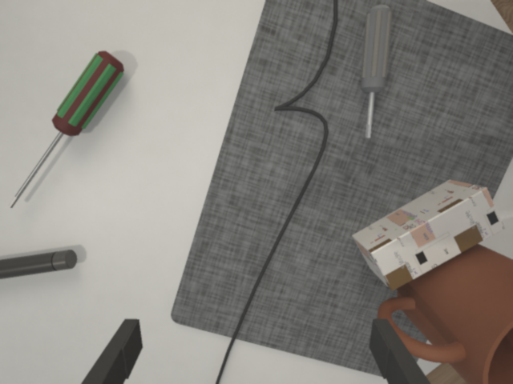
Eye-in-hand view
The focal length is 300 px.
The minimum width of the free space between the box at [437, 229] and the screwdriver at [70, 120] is 21.6 centimeters.
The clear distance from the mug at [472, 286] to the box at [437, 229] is 0.6 centimeters.
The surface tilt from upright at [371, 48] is 38 deg.
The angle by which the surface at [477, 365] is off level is 90 deg.
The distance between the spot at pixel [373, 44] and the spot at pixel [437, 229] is 13.8 centimeters.
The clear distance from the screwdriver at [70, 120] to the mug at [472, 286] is 25.5 centimeters.
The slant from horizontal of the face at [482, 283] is 90 deg.
